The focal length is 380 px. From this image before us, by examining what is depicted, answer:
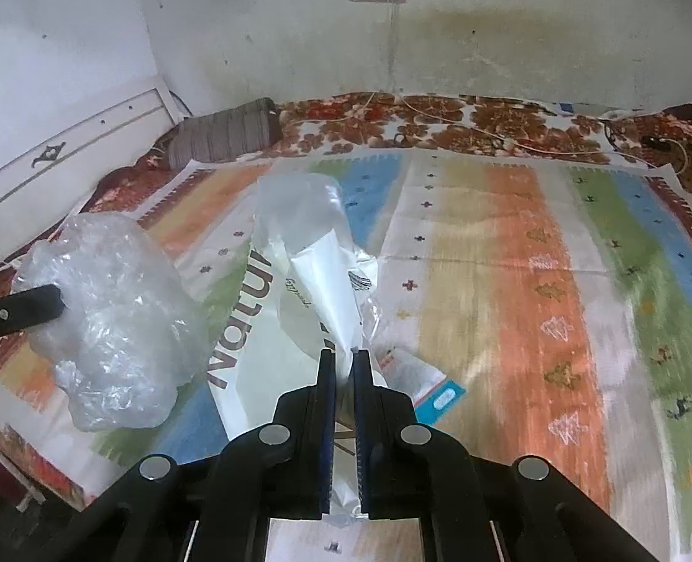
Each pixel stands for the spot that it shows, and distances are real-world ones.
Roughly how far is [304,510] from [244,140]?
1191 mm

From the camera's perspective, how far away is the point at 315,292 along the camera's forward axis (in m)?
0.12

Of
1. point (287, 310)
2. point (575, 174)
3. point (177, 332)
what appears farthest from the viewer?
point (575, 174)

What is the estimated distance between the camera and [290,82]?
47.57 inches

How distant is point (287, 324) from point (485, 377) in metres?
0.30

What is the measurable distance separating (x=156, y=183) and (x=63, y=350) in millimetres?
1017

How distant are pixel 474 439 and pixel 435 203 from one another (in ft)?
1.53

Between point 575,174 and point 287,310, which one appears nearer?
point 287,310

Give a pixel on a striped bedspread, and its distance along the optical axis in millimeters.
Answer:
(563, 280), 472 millimeters

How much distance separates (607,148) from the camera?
780mm

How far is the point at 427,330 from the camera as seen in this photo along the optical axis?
443mm

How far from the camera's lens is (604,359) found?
35.8 centimetres

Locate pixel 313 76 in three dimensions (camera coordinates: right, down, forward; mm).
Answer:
(-110, -699, 1170)

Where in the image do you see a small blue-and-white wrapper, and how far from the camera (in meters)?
[432, 388], 0.368 meters

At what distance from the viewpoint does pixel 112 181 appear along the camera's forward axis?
1028 millimetres

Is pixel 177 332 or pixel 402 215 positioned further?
pixel 402 215

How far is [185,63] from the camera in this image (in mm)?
1262

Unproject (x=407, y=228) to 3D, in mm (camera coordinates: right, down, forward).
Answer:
(102, -87, 628)

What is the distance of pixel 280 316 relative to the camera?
0.498 feet
